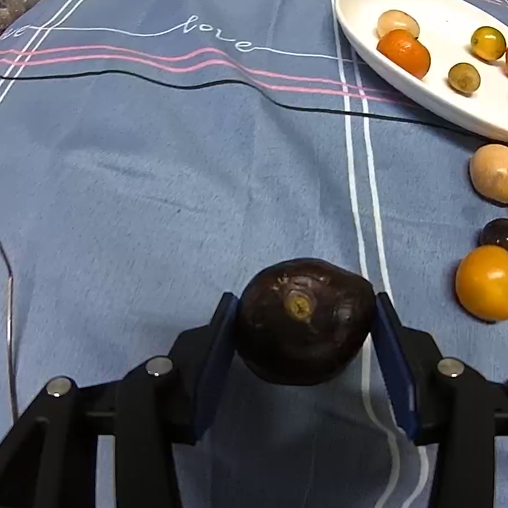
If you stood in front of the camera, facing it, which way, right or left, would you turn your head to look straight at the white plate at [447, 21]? Left.
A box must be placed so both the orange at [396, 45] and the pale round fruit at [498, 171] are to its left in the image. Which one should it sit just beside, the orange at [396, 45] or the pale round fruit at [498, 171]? The pale round fruit.
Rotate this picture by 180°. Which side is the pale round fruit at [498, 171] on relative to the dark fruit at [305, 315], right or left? Left.
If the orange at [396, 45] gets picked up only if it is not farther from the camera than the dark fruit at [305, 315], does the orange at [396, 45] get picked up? No.
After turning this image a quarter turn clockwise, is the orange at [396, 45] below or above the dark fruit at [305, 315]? Below.
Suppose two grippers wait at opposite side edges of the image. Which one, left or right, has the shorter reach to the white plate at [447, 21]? Right.
